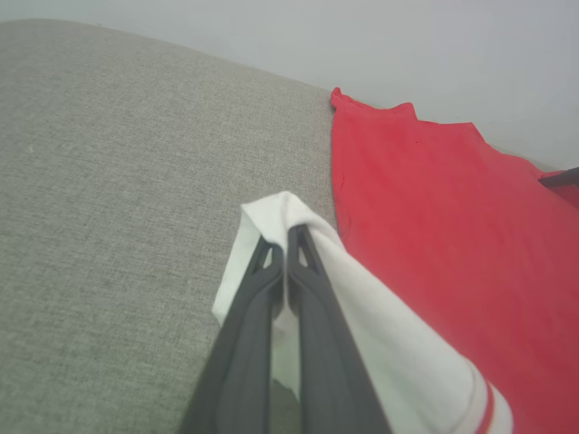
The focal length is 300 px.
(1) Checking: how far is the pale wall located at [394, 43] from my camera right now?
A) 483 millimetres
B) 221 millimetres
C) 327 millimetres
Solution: A
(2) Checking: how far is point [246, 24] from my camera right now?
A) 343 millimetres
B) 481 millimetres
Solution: B
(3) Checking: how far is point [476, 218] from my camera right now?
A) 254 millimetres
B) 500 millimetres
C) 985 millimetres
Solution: A
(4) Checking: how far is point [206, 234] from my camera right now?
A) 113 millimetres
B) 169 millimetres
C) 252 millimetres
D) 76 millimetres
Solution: B
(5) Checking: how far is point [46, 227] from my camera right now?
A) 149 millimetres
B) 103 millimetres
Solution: A
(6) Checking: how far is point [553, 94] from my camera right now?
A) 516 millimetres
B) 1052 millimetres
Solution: A
